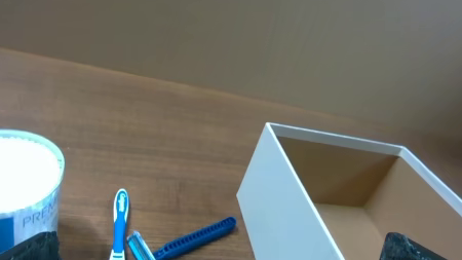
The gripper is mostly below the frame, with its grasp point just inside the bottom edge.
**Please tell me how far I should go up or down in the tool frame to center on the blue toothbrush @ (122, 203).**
It's 130 mm down.

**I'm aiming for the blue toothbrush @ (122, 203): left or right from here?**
Confirmed: left.

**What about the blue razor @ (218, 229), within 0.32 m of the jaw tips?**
yes

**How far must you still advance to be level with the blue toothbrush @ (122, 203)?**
About 184 mm along the axis.

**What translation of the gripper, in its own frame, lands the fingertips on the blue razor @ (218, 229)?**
You'd move 5 mm left, 156 mm down and 178 mm forward.

